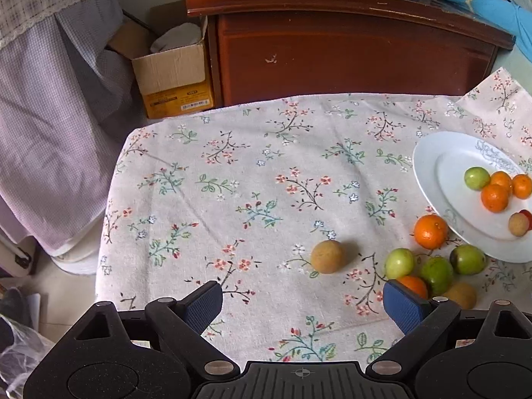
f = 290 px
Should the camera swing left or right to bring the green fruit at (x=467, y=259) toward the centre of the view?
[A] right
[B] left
[A]
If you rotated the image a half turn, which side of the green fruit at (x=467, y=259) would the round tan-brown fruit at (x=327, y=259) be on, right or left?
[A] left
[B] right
[B]
